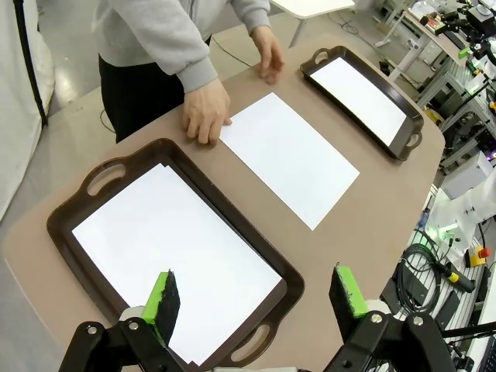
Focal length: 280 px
### How long would the white sheet at (x=287, y=153) be if I held it up to a ruler?
11.6 inches

### Find the distance between the white sheet at (x=287, y=153) and the camera.
24.0 inches

